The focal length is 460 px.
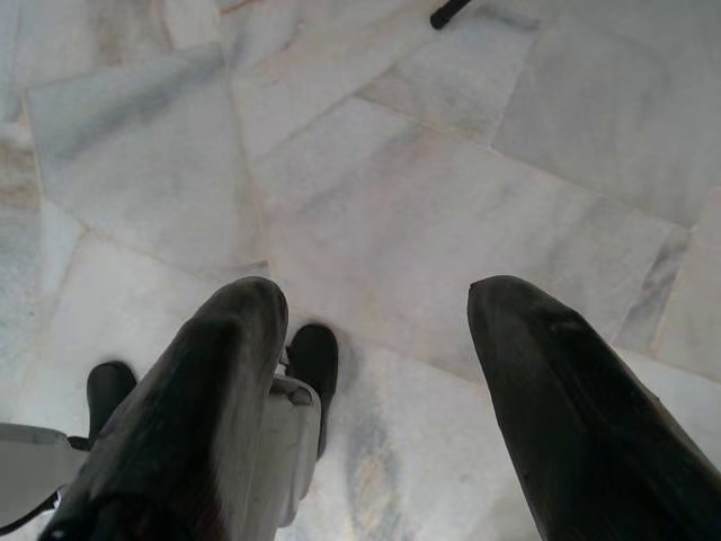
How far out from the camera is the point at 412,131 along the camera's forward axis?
68.3 centimetres

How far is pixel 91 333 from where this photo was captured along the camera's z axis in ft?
2.206

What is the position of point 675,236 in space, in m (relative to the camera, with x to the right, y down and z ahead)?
(0.474, -0.044, 0.669)

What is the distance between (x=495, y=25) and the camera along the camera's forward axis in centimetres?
69.1

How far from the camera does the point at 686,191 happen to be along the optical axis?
2.207 feet

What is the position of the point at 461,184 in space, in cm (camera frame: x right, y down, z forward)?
(15.4, -12.2, 67.7)

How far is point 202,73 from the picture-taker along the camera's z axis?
694 mm

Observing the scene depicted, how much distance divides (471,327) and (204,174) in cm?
65.4

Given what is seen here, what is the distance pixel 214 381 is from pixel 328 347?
0.596 m

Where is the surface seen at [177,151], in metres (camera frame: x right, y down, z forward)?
(-0.275, -0.173, 0.686)

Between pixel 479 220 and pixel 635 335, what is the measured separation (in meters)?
0.287

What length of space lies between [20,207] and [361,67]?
561 millimetres

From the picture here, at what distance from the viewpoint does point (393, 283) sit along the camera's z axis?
669 millimetres

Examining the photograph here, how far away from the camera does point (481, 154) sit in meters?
0.680

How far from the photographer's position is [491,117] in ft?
2.240

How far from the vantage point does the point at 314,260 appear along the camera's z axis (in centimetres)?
67.3

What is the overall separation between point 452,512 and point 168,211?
60.9 centimetres

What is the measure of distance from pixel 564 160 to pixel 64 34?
2.614 ft
